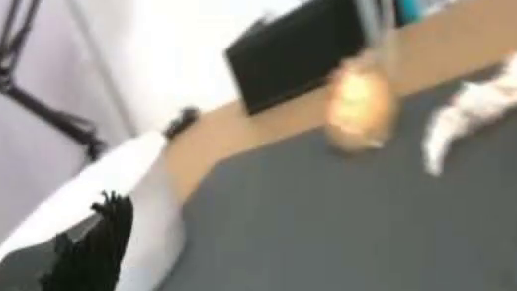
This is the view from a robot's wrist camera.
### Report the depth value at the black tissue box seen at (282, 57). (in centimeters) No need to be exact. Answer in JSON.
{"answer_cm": 76}

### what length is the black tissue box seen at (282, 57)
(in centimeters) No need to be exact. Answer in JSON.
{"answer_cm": 21}

